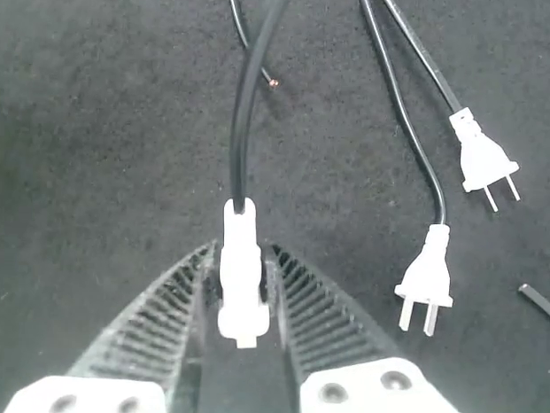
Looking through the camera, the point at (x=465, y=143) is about 200 millimeters away.
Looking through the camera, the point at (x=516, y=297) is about 199 millimeters away.
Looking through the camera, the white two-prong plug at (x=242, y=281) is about 121 millimeters away.
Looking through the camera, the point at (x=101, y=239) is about 194 millimeters away.
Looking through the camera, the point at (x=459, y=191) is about 205 millimeters away.
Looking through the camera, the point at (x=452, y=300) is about 183 millimeters away.
